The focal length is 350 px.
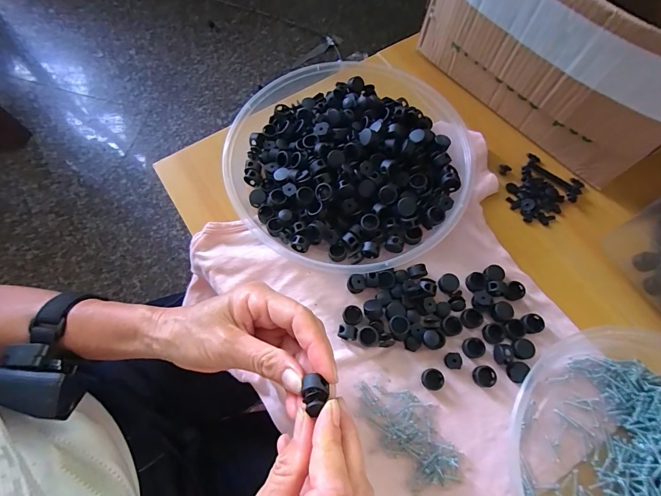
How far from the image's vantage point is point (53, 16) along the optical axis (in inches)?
44.89

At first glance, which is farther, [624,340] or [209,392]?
[209,392]

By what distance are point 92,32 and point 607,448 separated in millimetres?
1524

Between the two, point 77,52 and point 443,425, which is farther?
point 77,52

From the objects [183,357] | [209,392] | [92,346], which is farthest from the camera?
[209,392]

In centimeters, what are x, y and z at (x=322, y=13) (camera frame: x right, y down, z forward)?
(-2.7, -81.1, 120.9)

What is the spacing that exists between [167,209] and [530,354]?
2.906 feet

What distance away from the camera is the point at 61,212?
0.91 meters

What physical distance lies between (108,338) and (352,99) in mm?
310

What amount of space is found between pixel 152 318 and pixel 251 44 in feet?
3.73

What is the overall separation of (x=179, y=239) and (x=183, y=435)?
0.61m

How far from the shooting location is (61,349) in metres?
0.27

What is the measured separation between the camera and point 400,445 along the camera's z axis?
27.7cm

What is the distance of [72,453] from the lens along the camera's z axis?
280 millimetres

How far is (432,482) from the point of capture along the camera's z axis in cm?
26.7

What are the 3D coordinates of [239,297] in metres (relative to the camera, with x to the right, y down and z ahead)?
(-0.063, 0.034, 0.240)

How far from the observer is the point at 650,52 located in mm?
250

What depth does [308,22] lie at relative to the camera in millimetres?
1156

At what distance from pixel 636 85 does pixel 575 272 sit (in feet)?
0.54

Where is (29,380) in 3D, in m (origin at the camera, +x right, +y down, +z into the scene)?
(-0.211, 0.093, 0.244)

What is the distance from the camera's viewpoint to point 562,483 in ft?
0.88

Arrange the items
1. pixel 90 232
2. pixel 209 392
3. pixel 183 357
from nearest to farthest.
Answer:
pixel 183 357
pixel 209 392
pixel 90 232

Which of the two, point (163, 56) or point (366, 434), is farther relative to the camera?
point (163, 56)
